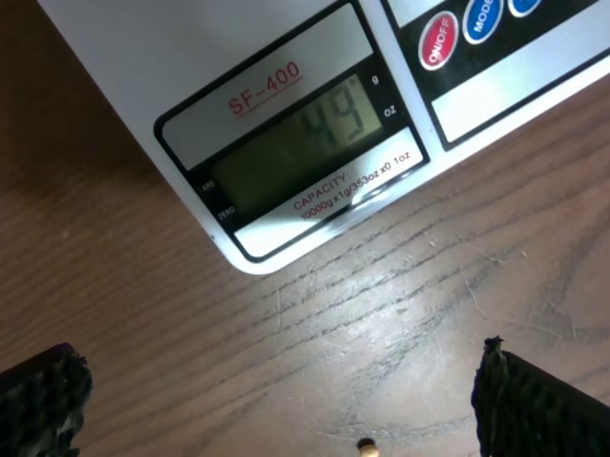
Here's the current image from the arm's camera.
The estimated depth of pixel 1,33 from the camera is 125 mm.
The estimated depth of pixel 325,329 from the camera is 168 mm.
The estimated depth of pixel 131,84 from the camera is 113 mm.
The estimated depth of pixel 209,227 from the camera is 132 mm.
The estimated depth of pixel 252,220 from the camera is 134 mm.
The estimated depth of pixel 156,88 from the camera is 114 mm.
